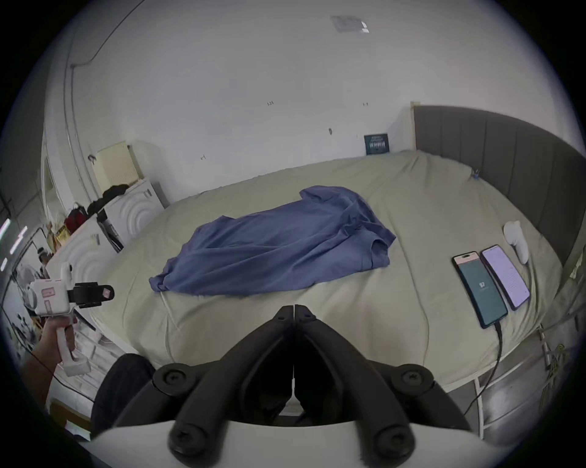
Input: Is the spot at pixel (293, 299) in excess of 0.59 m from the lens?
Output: No.
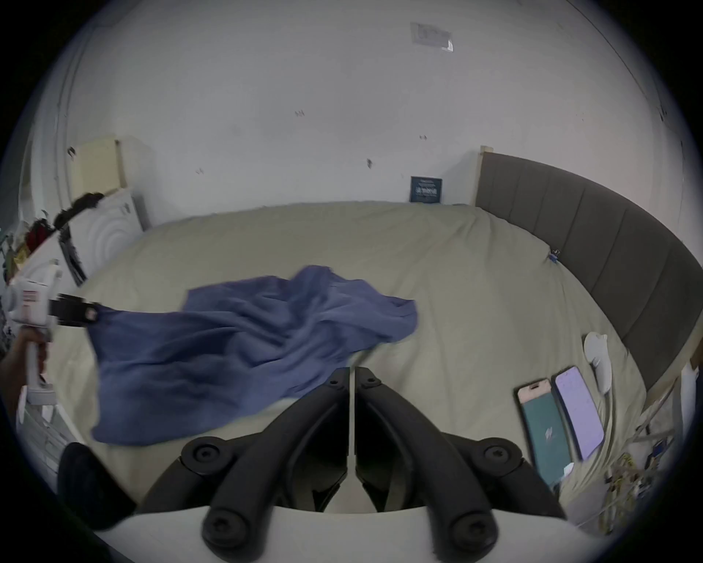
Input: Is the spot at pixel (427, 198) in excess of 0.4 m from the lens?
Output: Yes.
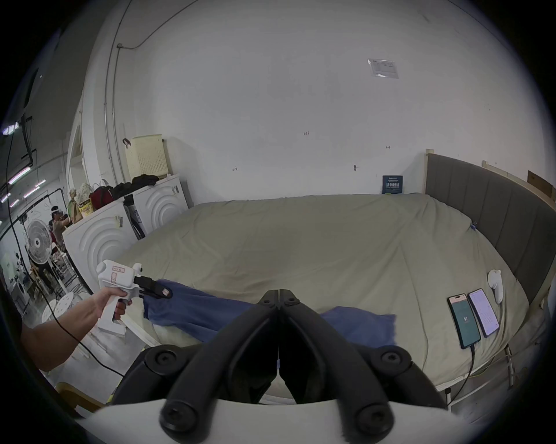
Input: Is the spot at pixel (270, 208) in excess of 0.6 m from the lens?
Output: Yes.
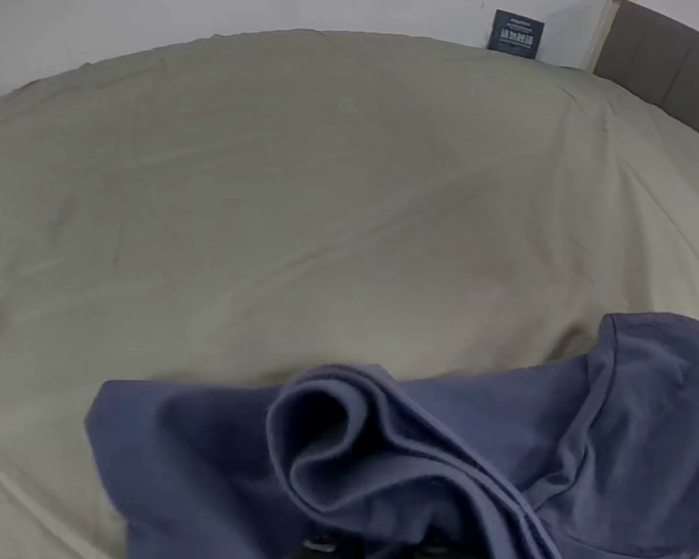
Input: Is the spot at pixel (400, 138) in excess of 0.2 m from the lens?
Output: Yes.
